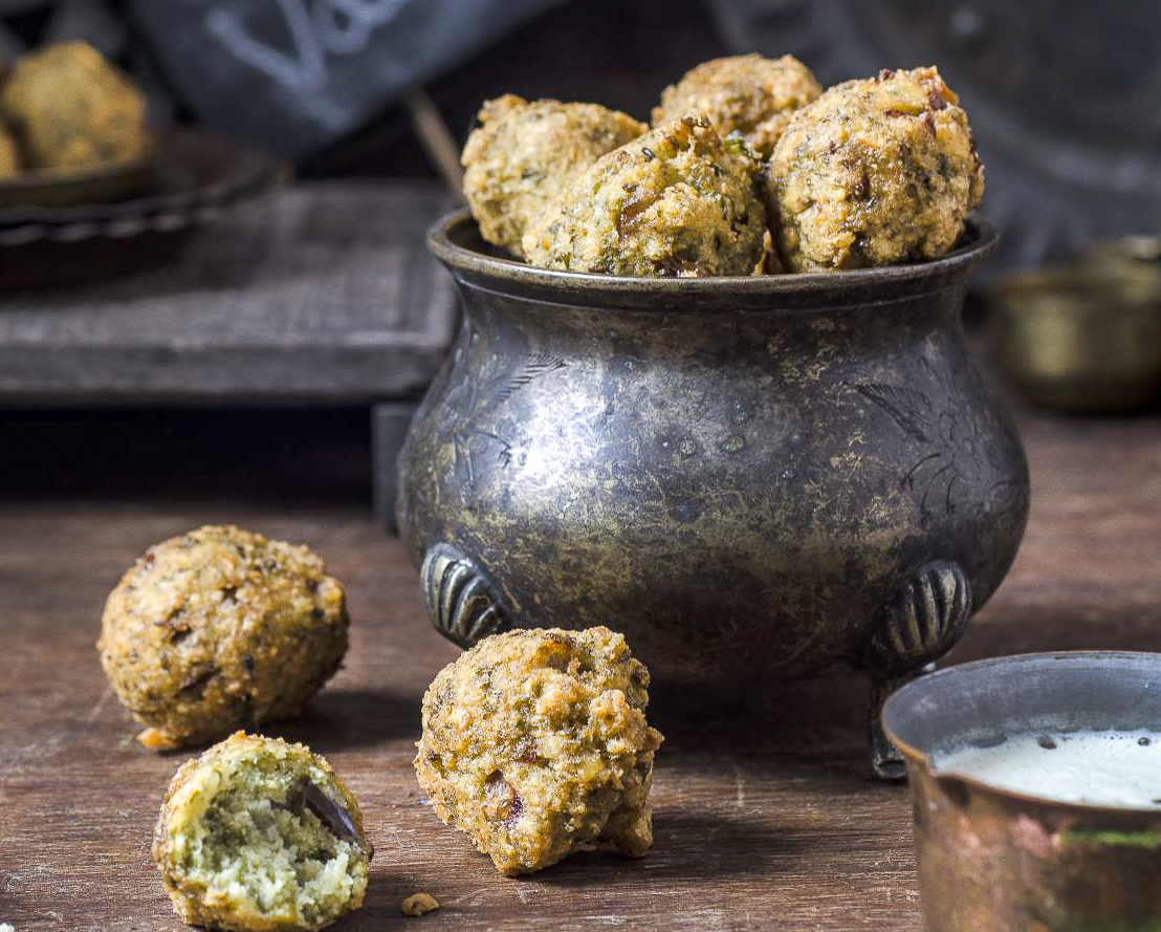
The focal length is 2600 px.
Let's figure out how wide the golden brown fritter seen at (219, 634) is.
Approx. 4.2 centimetres

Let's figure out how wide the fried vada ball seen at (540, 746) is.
Approx. 4.1 centimetres

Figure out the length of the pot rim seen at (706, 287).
Approx. 8.5 centimetres

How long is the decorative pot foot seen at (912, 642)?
Approx. 3.5 centimetres

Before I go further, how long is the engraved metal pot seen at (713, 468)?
Approx. 9.9 centimetres

